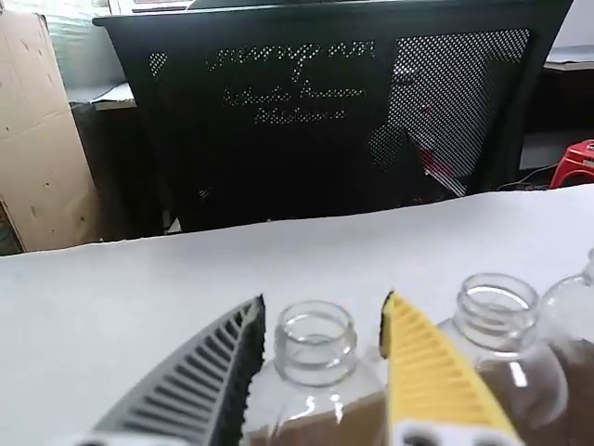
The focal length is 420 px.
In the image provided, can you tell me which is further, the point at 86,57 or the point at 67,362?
the point at 86,57

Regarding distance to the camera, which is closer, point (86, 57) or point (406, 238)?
point (406, 238)

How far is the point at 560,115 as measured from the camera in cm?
189.6

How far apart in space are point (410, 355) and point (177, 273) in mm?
286

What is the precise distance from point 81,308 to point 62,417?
105 mm

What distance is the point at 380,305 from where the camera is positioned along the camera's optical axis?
0.30 meters

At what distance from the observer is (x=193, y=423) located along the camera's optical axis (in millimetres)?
81

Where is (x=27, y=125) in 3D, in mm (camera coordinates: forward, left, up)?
(963, 619, 223)

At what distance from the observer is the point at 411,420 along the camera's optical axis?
80 millimetres

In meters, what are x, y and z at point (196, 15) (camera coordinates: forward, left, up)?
(0.386, 0.093, 0.190)

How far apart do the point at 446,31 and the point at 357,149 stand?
163 millimetres

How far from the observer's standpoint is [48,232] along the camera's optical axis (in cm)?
102.7

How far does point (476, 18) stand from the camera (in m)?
0.40

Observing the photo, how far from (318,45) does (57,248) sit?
0.93m

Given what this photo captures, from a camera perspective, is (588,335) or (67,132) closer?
(588,335)

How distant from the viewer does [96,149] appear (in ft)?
4.38

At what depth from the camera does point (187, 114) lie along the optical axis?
48.3 centimetres

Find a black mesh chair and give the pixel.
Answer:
(353,103)
